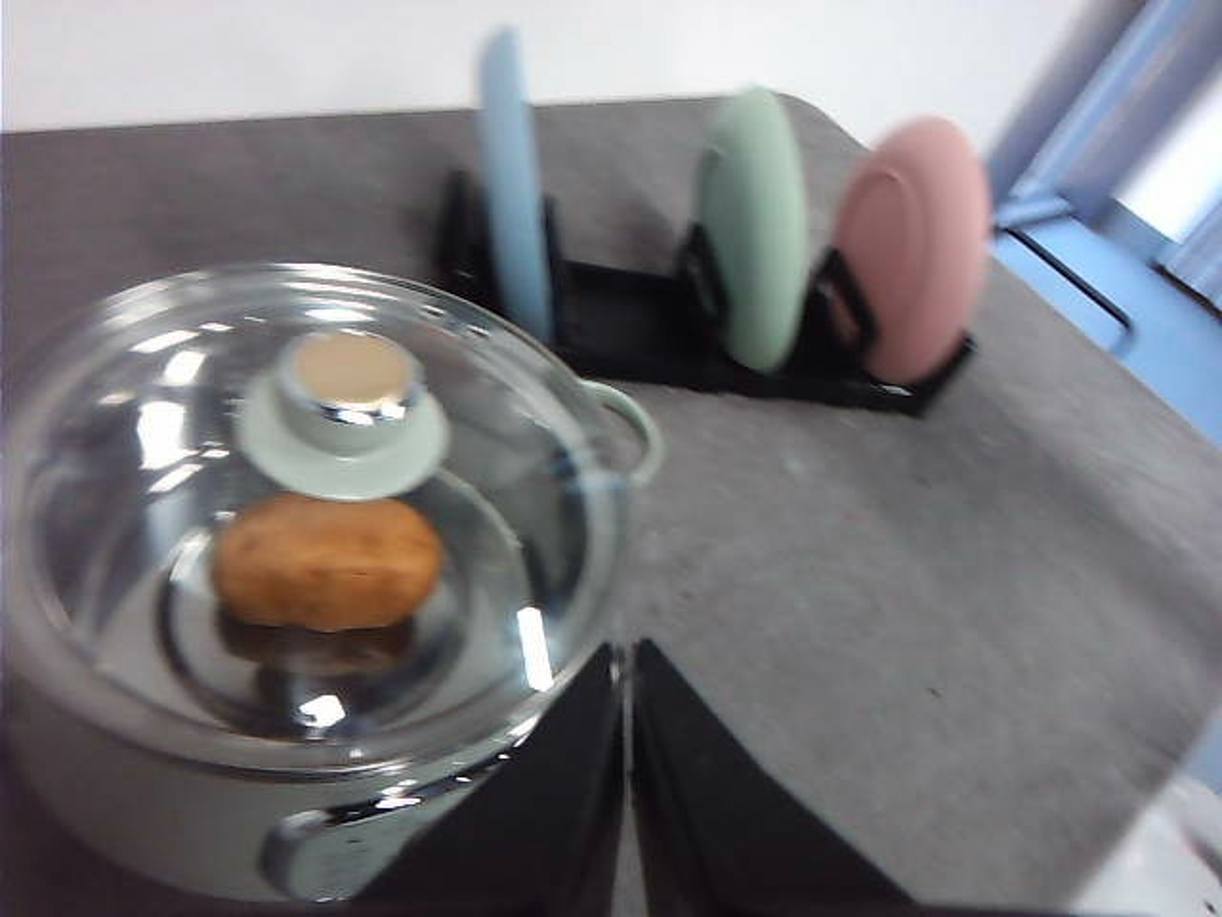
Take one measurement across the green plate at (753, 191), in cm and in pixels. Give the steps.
True size ≈ 19.3 cm
Edge pixels: (744, 93), (762, 371)
Apparent size = √((762 − 744)² + (371 − 93)²) = 279 px
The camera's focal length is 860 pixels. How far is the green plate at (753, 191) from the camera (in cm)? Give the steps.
Distance from the camera = focal length × true size / apparent size = 860 × 19.3 / 279 = 59.5 cm
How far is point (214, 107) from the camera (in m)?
0.700
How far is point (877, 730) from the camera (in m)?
0.506
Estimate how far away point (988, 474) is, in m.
0.708
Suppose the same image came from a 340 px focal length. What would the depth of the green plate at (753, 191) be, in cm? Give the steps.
Distance from the camera = focal length × true size / apparent size = 340 × 19.3 / 279 = 23.5 cm
